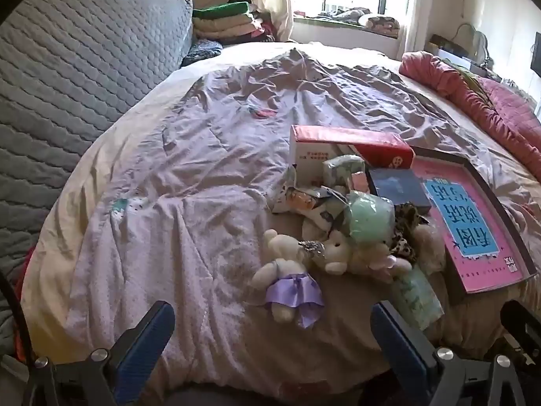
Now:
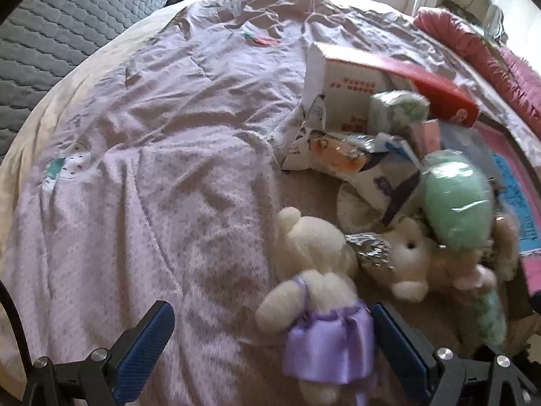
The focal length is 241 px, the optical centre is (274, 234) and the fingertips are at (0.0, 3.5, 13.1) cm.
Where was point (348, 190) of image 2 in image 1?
[308, 221]
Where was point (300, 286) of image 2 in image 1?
[274, 265]
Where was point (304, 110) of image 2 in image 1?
[287, 173]
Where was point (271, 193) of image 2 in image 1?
[264, 225]
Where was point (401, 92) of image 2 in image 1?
[343, 156]
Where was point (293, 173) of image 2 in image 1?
[279, 214]
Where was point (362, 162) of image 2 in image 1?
[313, 203]
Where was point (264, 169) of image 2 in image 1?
[260, 212]
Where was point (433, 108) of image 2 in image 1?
[373, 161]
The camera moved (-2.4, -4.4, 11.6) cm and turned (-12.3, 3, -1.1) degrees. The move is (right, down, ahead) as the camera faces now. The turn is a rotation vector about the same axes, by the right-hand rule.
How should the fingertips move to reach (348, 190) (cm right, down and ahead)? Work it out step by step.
Same point in image 1: (308, 221)
Lens distortion: small
Corrected for the turn = (308, 221) rotated by (12.3, -3, 1.1) degrees = (297, 168)
Parallax in x = 297 - 348 = -51 px
Pixels from centre = 297 - 274 = 23 px
Depth = (focal length × move right - pixels from centre × move ahead) / parallax = (241 × (-2.4) - 23 × 11.6) / (-51) = (-578.4 - 266.8) / (-51) = -845.2 / (-51) = 16.6 cm
Right of the camera ≈ 5.4 cm
Down from the camera ≈ -3.1 cm
Offset = (right, down, depth) - fingertips = (5.4, -3.1, 16.6) - (0.0, 3.5, 13.1) = (5.4, -6.6, 3.5) cm
Between the fingers? no
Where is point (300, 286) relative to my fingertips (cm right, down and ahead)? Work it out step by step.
Same point in image 1: (274, 265)
Lens distortion: small
Corrected for the turn = (274, 265) rotated by (12.3, -3, 1.1) degrees = (261, 213)
Parallax in y = 213 - 286 = -73 px
Pixels from centre = 213 - 234 = -21 px
Depth = (focal length × move down - pixels from centre × move ahead) / parallax = (241 × (-4.4) - (-21) × 11.6) / (-73) = (-1060.4 - (-243.6)) / (-73) = -816.8 / (-73) = 11.2 cm
Right of the camera = (x - centre x) × depth / focal length = (300 - 274) × 11.2 / 241 = 1.2 cm
Down from the camera = (y - centre y) × depth / focal length = (286 - 234) × 11.2 / 241 = 2.4 cm
Offset = (right, down, depth) - fingertips = (1.2, 2.4, 11.2) - (0.0, 3.5, 13.1) = (1.2, -1.1, -1.9) cm
Between the fingers? maybe
